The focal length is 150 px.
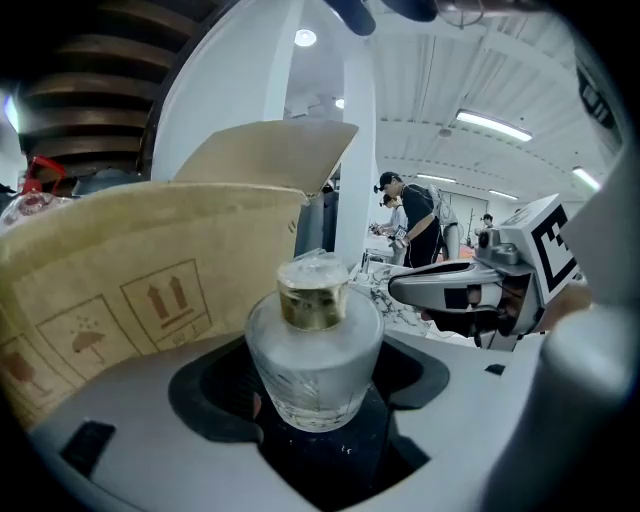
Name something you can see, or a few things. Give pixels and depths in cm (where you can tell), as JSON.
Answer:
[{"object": "white ceiling", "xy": [450, 70]}, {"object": "white pillar", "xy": [357, 150], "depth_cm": 101.3}, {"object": "big cardboard box", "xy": [149, 289]}]

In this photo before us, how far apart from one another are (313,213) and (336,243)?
47.7cm

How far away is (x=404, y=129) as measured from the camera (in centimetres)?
217.1

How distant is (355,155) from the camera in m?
1.030

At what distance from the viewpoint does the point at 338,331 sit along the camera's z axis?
0.233ft

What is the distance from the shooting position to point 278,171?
0.781ft

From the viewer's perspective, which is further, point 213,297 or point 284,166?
point 284,166

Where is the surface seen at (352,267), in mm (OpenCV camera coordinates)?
(283, 101, 1257)

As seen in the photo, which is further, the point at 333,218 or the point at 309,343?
the point at 333,218

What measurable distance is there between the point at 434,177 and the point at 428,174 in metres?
0.231

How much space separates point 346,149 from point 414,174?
5.898m

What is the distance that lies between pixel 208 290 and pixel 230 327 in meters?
0.058

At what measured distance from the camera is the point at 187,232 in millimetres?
77

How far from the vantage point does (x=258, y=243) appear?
14.0 centimetres

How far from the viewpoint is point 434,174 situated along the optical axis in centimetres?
392.2

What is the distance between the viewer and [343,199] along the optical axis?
115.4 cm

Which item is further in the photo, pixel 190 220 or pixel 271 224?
pixel 271 224

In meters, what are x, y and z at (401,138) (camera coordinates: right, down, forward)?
(1.784, -2.541, 2.540)
